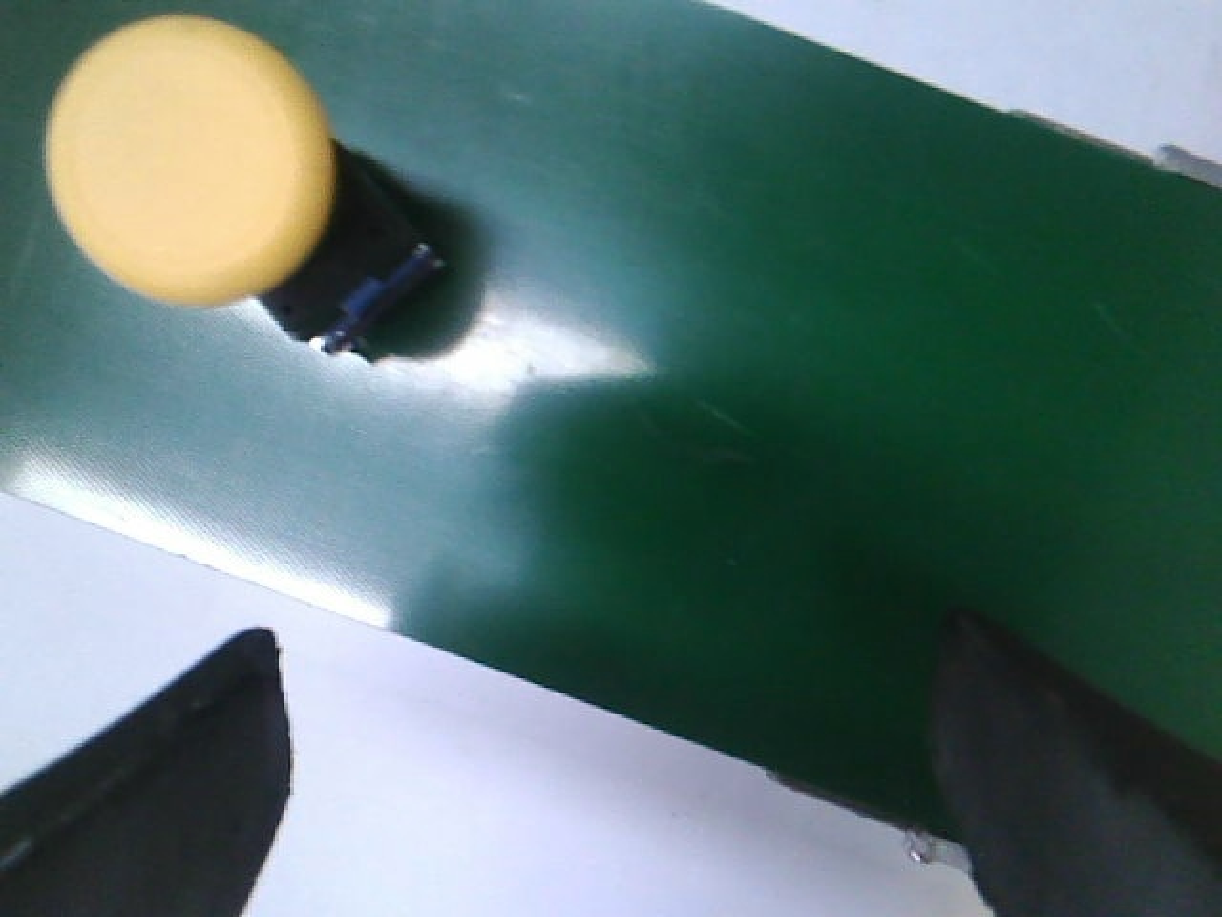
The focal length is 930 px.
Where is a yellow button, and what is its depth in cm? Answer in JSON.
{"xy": [188, 138], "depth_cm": 13.7}
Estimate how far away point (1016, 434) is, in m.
0.20
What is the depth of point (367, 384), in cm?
20.4
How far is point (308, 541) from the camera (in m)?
0.20
